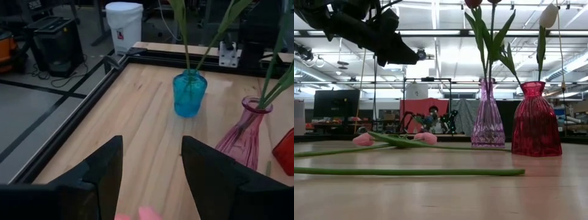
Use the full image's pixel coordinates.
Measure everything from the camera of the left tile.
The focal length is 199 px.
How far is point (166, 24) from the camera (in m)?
3.278
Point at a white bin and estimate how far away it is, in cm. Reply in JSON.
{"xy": [123, 27], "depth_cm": 234.8}
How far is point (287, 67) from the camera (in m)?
0.547
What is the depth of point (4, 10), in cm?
312.6
